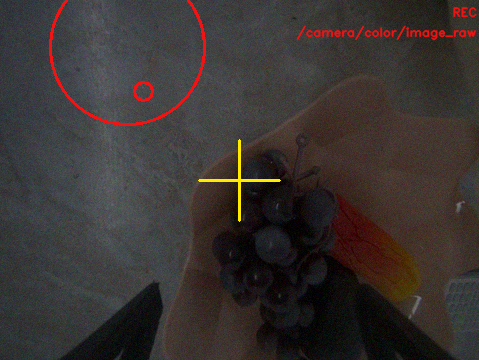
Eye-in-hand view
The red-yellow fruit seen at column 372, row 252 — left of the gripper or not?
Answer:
nope
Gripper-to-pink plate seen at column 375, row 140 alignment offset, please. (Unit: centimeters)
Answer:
The horizontal and vertical correction to target the pink plate seen at column 375, row 140 is 9.1 centimetres to the right and 4.4 centimetres up.
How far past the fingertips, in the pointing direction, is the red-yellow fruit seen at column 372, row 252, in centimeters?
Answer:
The fingertips would draw level with the red-yellow fruit seen at column 372, row 252 after a forward move of 5.7 centimetres.
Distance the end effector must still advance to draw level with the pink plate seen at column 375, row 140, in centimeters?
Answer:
Moving straight along its axis, the tool tip reaches the level of the pink plate seen at column 375, row 140 after 8.7 centimetres.
